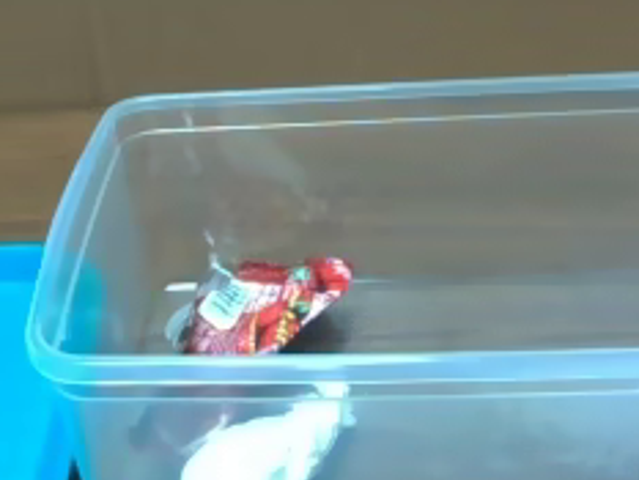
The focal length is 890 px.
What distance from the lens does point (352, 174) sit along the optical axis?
0.410m

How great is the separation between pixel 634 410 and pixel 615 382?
0.52 inches

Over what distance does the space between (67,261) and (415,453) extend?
0.404ft

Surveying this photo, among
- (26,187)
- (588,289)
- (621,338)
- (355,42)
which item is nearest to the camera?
(621,338)

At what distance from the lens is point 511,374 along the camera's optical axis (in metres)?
0.246

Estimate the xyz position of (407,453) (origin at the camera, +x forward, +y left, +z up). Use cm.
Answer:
(26.4, -2.4, -6.0)

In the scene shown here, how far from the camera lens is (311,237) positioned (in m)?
0.426

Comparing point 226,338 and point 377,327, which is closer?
point 226,338

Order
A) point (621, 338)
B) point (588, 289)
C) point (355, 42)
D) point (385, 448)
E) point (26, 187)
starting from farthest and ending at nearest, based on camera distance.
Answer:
point (355, 42) → point (26, 187) → point (588, 289) → point (621, 338) → point (385, 448)

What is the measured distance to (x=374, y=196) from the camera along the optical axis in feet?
1.365

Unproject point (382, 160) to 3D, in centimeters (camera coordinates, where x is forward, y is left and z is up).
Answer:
(40.7, -2.8, 3.6)

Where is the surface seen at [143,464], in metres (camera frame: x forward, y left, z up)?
(0.266, 0.052, -0.066)

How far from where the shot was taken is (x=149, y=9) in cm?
58.6

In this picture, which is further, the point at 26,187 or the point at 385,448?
the point at 26,187

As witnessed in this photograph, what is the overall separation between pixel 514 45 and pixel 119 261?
353 mm

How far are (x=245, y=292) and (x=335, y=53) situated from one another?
25.5 cm

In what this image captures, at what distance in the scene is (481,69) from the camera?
617mm

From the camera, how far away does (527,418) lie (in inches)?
10.09

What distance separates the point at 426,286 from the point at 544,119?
9.5cm

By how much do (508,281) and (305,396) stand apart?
21.3 centimetres

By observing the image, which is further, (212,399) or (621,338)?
(621,338)

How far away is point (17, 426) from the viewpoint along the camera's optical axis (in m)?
0.355

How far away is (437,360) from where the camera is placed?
24.5cm
